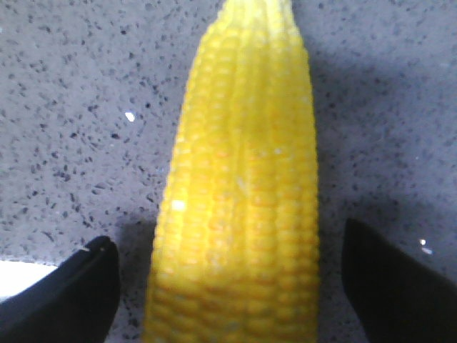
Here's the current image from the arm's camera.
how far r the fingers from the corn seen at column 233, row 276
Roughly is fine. 3 cm
